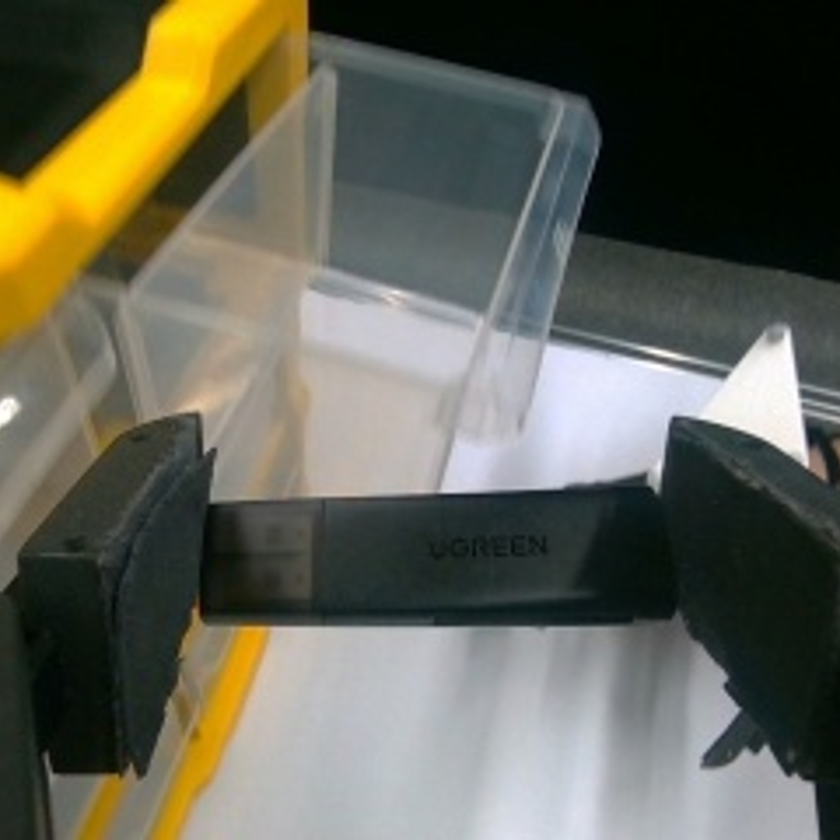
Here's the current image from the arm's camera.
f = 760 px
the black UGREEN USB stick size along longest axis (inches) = 2
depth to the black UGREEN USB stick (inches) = 3
